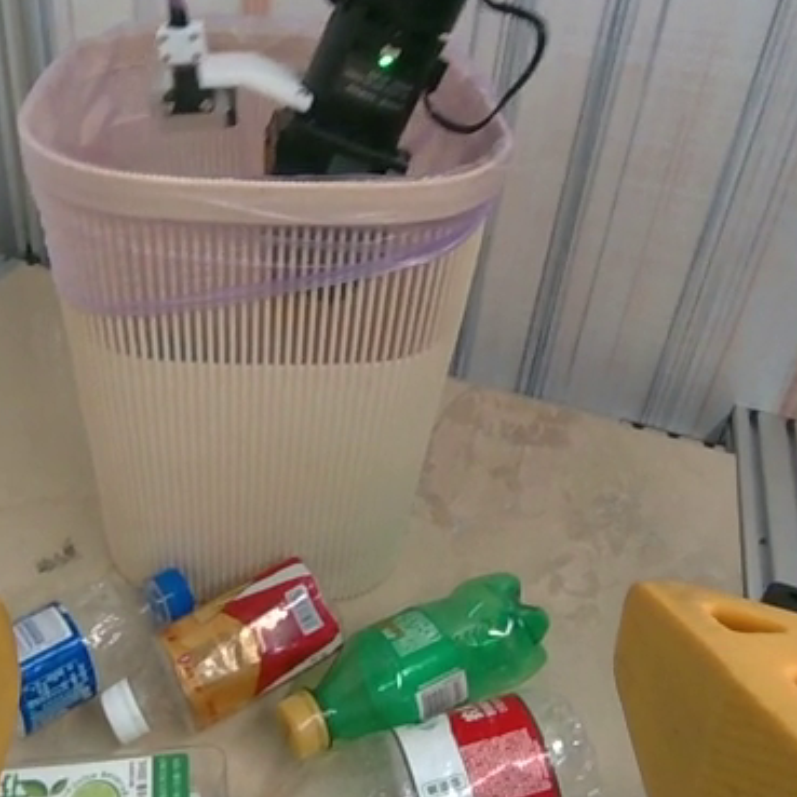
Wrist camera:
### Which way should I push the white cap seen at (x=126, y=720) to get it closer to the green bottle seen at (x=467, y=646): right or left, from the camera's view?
right

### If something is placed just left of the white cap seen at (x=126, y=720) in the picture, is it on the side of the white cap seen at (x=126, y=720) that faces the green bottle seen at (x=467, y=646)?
no

